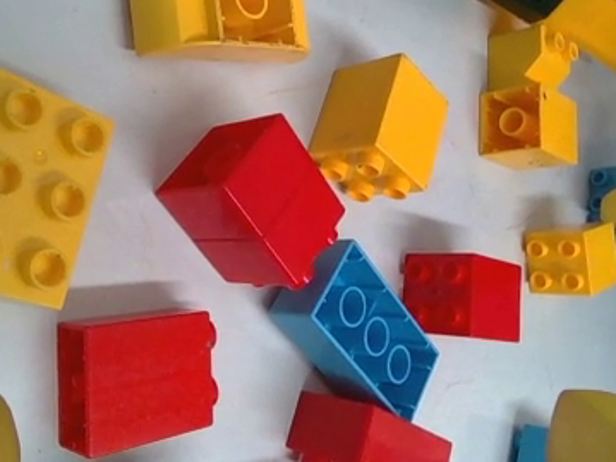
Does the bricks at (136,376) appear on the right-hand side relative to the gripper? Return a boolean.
false
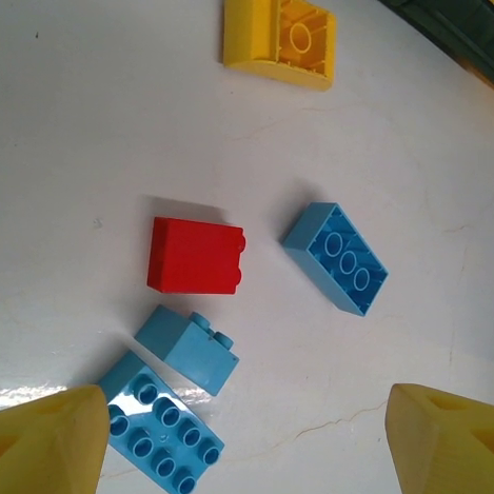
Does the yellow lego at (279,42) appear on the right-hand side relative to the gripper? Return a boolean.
true
